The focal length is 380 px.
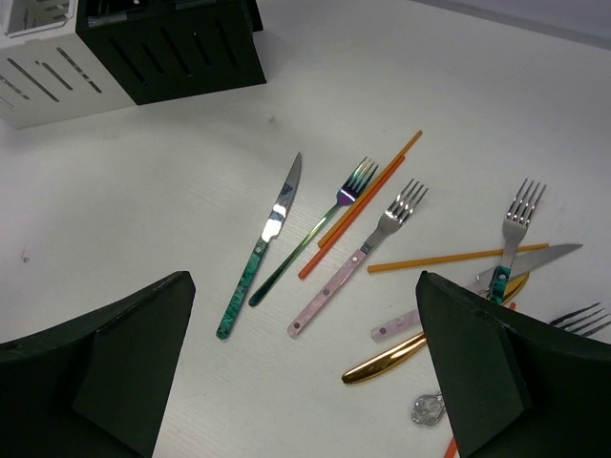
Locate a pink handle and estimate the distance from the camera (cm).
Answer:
(396,327), 37.2 cm

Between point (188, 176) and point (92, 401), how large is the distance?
417 millimetres

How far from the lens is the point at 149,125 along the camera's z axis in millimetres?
511

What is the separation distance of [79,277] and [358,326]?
1.085 feet

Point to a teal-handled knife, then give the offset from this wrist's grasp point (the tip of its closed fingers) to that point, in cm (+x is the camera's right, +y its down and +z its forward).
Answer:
[259, 252], offset (-4.7, 0.7, 26.8)

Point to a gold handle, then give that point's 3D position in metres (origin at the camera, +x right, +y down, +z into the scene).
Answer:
(391, 358), at (0.087, 0.127, 0.363)

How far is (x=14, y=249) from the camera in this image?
0.471 metres

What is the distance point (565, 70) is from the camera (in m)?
0.452

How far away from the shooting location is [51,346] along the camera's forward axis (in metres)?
0.074

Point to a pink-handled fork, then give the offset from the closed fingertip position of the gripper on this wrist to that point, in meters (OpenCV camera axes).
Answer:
(353,262), offset (0.054, 0.017, 0.248)

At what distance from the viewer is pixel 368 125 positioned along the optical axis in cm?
46.2

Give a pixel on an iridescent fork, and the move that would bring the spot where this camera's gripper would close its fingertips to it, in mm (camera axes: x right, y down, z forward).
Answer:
(315, 234), offset (15, -13, 273)

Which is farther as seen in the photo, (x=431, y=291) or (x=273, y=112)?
(x=273, y=112)

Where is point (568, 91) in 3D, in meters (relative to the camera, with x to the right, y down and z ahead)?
(0.316, -0.162, 0.441)

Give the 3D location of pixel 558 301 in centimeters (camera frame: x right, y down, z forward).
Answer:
(24.9, 7.3, 36.2)

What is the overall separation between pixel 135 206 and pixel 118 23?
0.205m

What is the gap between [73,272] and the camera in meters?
0.448

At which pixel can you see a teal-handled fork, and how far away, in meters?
[511, 234], 0.388 meters

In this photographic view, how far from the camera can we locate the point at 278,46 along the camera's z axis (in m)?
0.530

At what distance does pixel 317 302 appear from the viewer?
389 mm

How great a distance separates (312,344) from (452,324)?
285 millimetres

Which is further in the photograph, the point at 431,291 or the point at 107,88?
the point at 107,88
